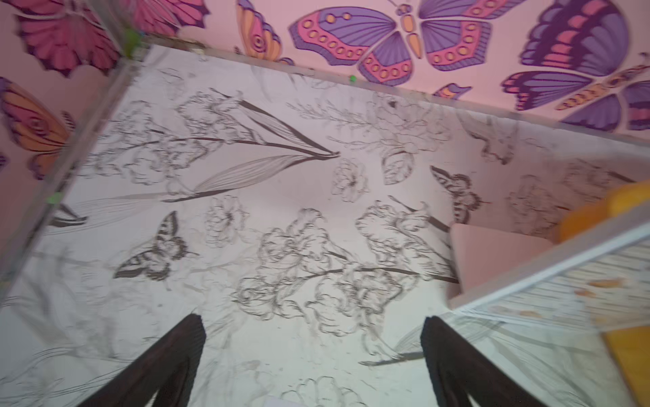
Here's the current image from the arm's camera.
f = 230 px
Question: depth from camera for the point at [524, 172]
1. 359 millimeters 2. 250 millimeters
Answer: 1. 359 millimeters

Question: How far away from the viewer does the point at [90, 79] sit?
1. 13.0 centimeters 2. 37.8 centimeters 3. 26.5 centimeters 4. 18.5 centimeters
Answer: 2. 37.8 centimeters

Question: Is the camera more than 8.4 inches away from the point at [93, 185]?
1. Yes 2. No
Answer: 1. Yes

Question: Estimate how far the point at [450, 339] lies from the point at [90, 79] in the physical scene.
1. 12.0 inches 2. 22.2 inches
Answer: 2. 22.2 inches

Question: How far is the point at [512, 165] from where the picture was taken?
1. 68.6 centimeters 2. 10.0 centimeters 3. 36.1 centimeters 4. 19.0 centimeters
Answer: 3. 36.1 centimeters

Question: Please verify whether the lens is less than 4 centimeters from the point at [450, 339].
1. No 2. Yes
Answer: 1. No

